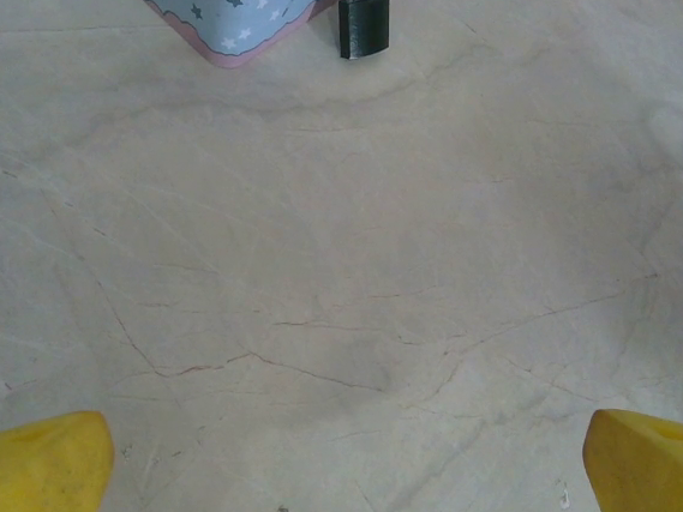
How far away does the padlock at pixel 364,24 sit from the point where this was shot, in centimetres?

24.8 cm.

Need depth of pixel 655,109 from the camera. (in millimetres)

366 mm.

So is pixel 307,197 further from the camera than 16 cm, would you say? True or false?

True.

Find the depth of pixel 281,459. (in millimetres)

180 mm.

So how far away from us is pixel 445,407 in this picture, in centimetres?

21.3 cm.

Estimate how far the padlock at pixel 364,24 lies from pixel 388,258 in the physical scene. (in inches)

4.9 in.

